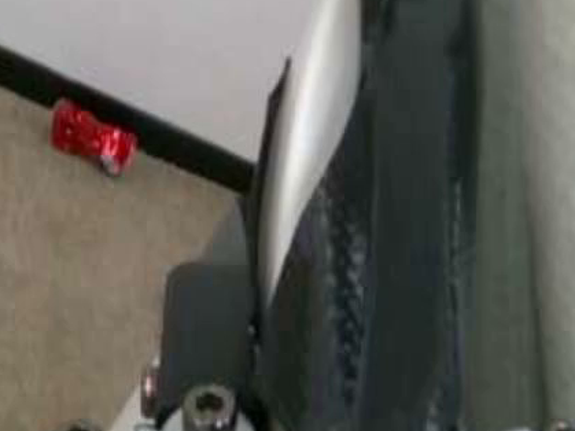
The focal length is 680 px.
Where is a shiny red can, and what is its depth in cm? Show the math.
Pixel: (95, 136)
Endpoints: (52, 119), (130, 158)
Apparent size = sqrt((130 - 52)^2 + (158 - 119)^2) = 87 px
Physical size: about 13.0 cm
Distance from the camera = focal length * physical size / apparent size = 680 * 13.0 / 87 = 101.6 cm
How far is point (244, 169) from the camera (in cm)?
115.8
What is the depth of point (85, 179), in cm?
104.7
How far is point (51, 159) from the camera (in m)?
1.041
